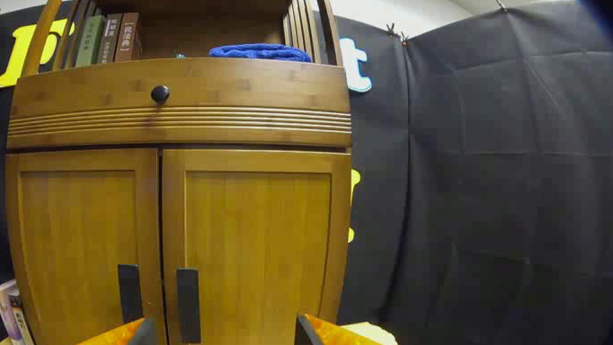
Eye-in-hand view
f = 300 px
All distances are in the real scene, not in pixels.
d(pixel x=284, y=59, pixel x=172, y=306): 0.513 metres
deeper of pixel x=156, y=160 and pixel x=351, y=284: pixel x=351, y=284
est. distance pixel x=156, y=160 to pixel x=351, y=284: 1.100 metres
estimated depth of pixel x=404, y=179: 1.290 metres
pixel x=284, y=59 depth estimate: 0.500 metres
range to pixel x=120, y=174: 0.338 metres
